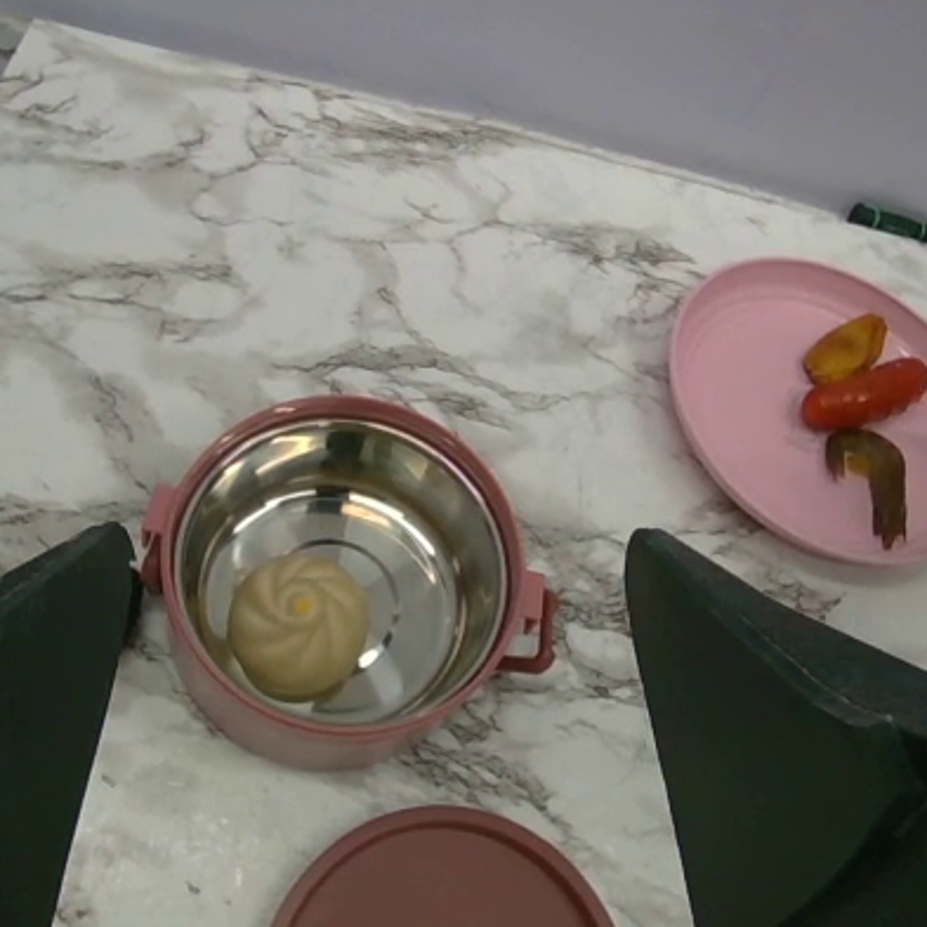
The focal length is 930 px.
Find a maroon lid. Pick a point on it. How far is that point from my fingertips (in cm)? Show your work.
Where the fingertips would meet: pixel (376, 550), depth ≈ 14.9 cm
Maroon lid: pixel (439, 895), depth ≈ 36.6 cm
Ahead = object depth − fingertip depth = 36.6 − 14.9 = 21.7 cm
Right of the fingertips ≈ 1.5 cm
Down from the fingertips ≈ 16.5 cm
Straight-line distance = √(ahead² + right² + down²) = √(21.7² + 1.5² + 16.5²) = 27.3 cm
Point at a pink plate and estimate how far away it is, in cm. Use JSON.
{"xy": [748, 326], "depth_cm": 55.7}
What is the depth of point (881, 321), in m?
0.56
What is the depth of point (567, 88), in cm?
59.2
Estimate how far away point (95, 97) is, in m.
0.55
